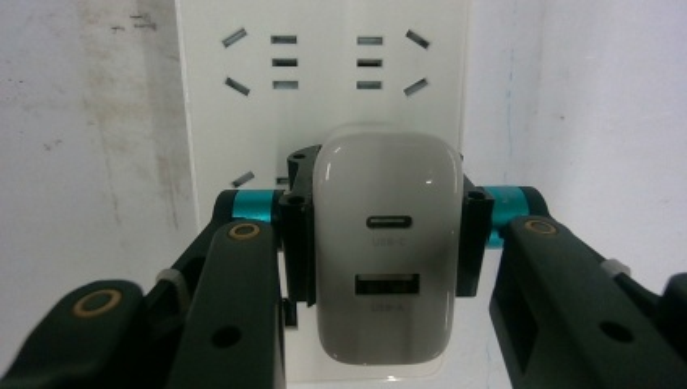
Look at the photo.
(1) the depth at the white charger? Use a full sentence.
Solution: The distance from the camera to the white charger comes out to 3.3 inches.
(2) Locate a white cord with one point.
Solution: I don't see a white cord.
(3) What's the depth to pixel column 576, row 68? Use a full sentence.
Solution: The camera is separated from pixel column 576, row 68 by 5.4 inches.
